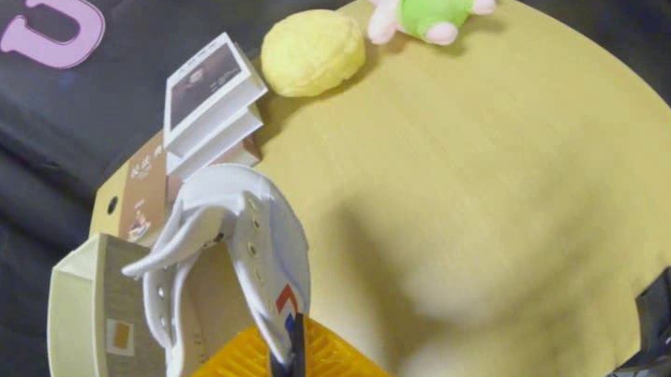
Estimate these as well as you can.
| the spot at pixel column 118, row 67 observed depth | 63.1 cm |
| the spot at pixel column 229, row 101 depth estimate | 38.2 cm |
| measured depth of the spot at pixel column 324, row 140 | 40.9 cm |
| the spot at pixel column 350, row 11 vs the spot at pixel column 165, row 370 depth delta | 35.2 cm |
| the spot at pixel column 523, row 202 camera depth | 26.0 cm |
